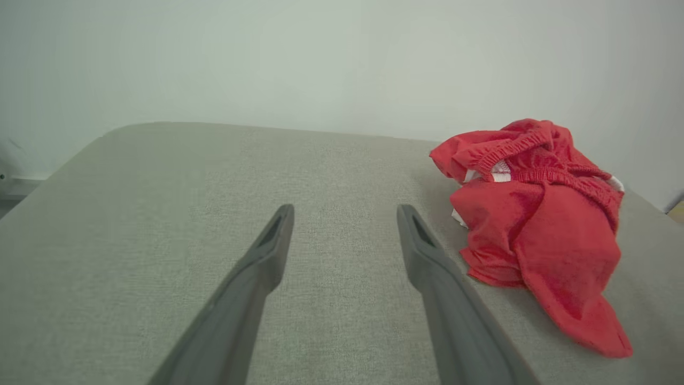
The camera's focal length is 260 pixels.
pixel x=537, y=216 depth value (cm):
22.4
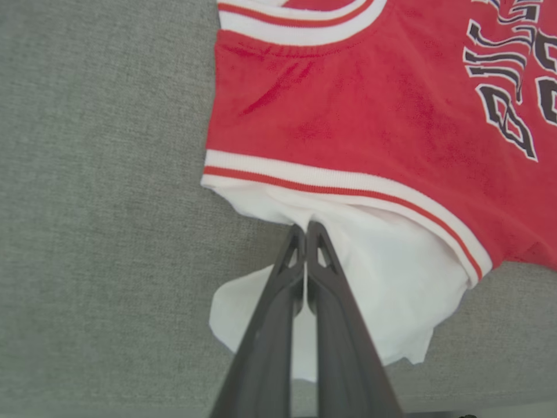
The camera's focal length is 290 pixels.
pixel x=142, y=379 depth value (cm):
13.6
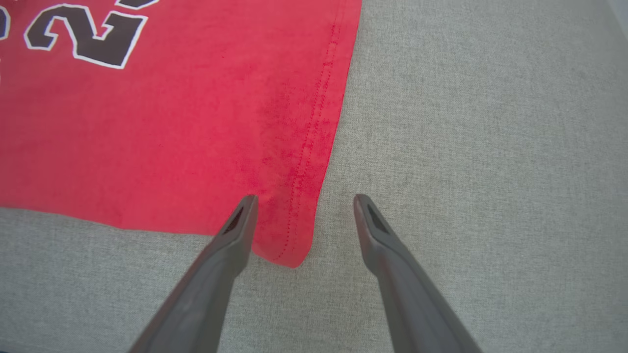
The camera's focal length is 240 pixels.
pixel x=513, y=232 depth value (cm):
15.3
